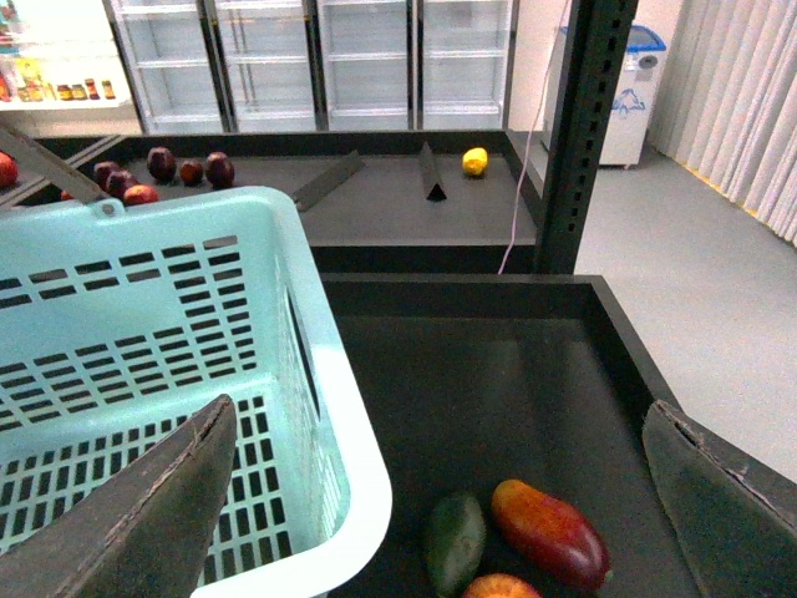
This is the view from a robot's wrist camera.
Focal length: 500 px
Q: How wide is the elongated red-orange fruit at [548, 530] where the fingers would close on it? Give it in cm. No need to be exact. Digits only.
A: 6
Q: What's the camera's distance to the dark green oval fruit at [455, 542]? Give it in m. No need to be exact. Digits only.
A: 0.46
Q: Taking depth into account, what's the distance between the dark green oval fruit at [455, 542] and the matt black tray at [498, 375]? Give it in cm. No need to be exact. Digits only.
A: 30
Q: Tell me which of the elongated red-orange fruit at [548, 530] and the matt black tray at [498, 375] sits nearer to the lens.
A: elongated red-orange fruit
